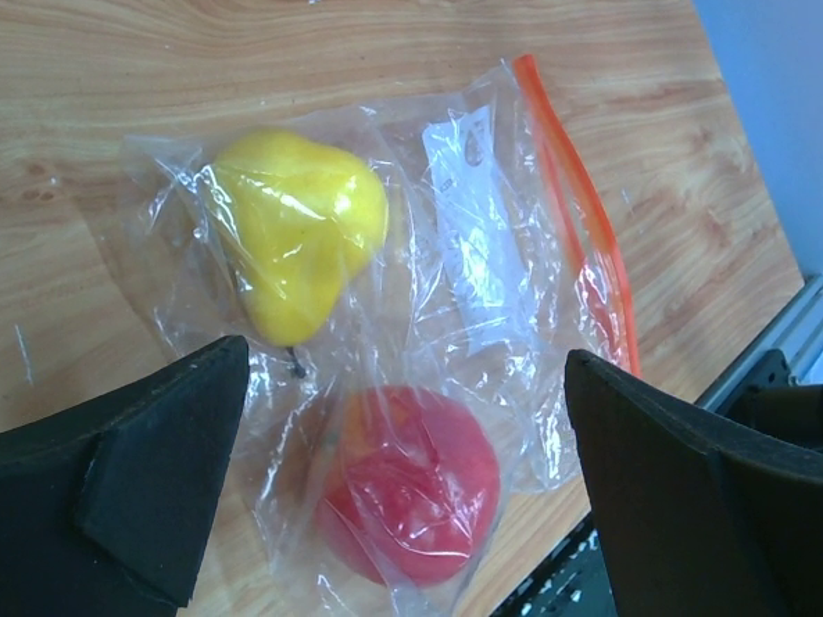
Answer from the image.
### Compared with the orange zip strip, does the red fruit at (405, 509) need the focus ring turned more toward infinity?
No.

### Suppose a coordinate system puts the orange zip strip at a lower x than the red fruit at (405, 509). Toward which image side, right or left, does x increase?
Left.

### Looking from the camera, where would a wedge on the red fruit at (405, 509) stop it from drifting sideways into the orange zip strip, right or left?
Right.

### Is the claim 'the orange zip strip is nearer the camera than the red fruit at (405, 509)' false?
Yes.

